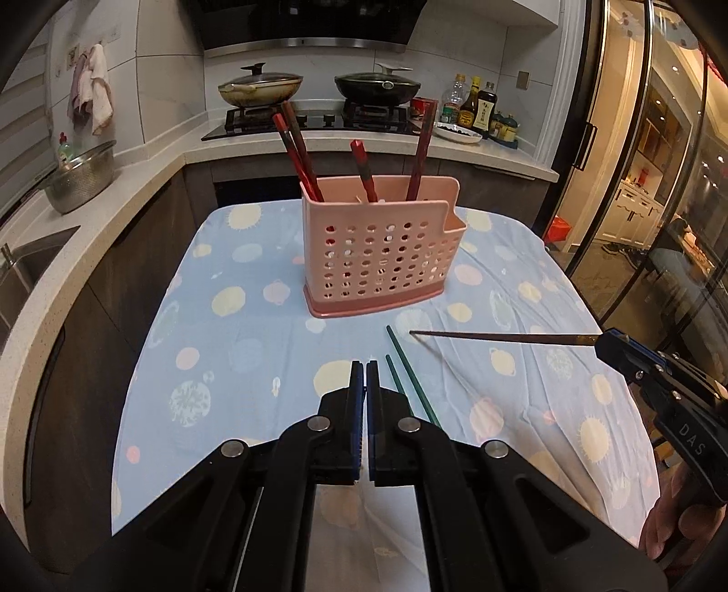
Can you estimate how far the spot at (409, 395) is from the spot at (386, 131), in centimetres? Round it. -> 82 centimetres.
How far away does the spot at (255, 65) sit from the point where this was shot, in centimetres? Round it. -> 67 centimetres.
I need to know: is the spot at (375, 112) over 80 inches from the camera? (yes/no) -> No.
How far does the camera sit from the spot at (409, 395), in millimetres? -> 266 millimetres.
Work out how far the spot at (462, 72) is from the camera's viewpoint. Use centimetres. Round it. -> 100 centimetres.
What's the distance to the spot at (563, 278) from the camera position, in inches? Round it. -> 18 inches.
